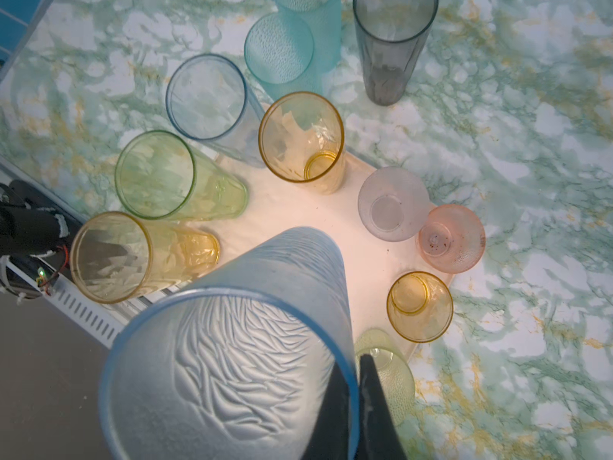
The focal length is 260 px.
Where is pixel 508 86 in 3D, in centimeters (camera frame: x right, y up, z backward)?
(29.4, 19.7, -32.8)

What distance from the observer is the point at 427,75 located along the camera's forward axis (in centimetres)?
35.6

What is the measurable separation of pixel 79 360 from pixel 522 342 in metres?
0.64

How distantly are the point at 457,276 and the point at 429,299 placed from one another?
52 millimetres

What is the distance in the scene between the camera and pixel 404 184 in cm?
26.0

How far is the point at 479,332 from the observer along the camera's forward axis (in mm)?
324

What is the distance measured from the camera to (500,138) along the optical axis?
12.90 inches

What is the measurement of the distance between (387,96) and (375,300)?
0.879 ft

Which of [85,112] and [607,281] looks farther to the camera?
[85,112]

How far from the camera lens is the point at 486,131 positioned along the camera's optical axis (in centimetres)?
33.3

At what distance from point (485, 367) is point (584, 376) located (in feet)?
0.42

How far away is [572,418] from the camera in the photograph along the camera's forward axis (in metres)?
0.29

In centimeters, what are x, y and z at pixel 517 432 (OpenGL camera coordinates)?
(28.0, -25.5, -30.7)

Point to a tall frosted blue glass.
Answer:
(231, 342)

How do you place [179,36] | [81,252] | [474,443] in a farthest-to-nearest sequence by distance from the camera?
[179,36] > [474,443] > [81,252]

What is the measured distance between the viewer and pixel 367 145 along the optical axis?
1.221 ft

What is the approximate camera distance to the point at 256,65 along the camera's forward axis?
11.50 inches

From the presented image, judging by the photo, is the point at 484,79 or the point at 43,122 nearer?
the point at 484,79
